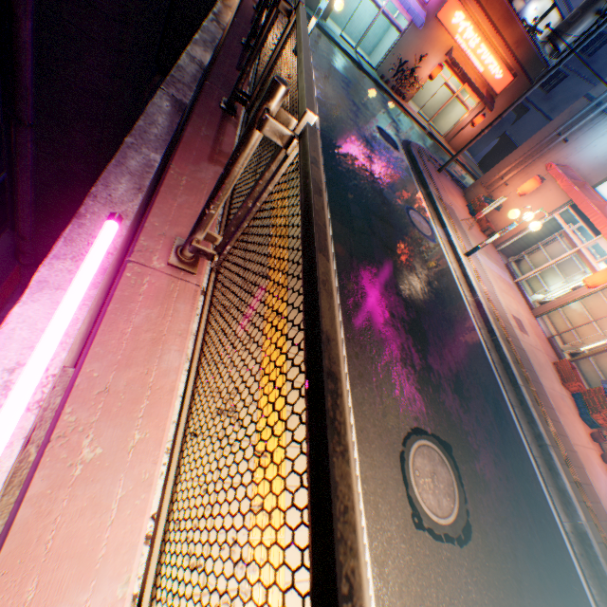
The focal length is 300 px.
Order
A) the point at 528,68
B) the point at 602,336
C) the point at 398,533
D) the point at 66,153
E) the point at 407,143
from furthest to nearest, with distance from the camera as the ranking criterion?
the point at 528,68 → the point at 407,143 → the point at 602,336 → the point at 66,153 → the point at 398,533

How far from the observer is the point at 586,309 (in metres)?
12.1

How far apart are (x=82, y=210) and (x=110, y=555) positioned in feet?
8.81

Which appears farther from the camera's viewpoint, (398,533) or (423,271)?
(423,271)

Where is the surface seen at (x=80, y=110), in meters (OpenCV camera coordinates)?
(-3.78, -3.27, 5.14)

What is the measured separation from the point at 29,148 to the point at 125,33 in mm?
2205

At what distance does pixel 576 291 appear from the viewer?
36.4 feet

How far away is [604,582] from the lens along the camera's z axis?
17.7 feet

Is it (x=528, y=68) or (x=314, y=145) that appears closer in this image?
(x=314, y=145)

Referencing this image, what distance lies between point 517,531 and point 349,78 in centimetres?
1829

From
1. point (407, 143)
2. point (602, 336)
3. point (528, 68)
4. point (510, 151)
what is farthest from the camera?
point (510, 151)

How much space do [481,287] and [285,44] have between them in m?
9.16

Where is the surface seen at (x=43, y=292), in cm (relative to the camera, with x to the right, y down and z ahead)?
(-191, -8, 223)

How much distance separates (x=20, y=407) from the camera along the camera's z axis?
4.76ft

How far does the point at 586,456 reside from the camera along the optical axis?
7781mm

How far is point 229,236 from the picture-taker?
2133 mm

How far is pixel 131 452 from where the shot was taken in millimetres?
1431

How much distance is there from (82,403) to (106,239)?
47.9 inches

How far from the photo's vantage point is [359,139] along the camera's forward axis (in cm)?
1082

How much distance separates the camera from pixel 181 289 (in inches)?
80.0

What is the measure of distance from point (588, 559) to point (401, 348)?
5.26 metres

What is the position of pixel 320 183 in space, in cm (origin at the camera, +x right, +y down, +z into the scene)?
(6, -46, 116)

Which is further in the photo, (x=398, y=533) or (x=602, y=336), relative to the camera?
(x=602, y=336)
